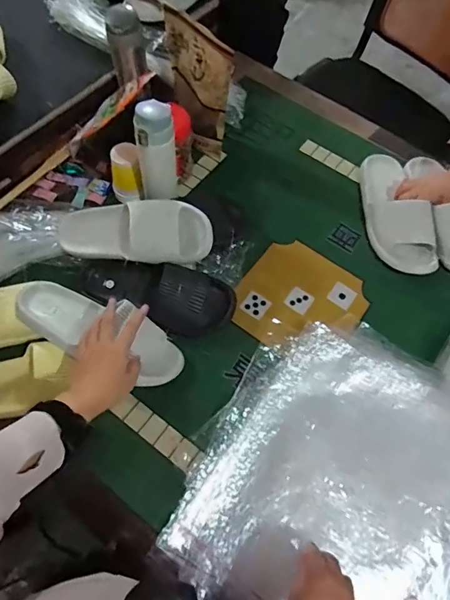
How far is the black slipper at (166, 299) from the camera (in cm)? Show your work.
Opposite edges: (84, 269), (231, 318)
Real size across the line of sight ≈ 26.1 cm
Size in pixels = √((231 - 84)² + (318 - 269)²) = 155 px
Focal length ≈ 430 px
Distance from the camera = focal length · real size / size in pixels = 430 · 26.1 / 155 = 72.4 cm
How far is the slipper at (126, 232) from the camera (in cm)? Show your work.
Opposite edges: (57, 228), (213, 233)
Real size across the line of sight ≈ 27.2 cm
Size in pixels = √((213 - 57)² + (233 - 228)²) = 156 px
Distance from the camera = focal length · real size / size in pixels = 430 · 27.2 / 156 = 75.0 cm
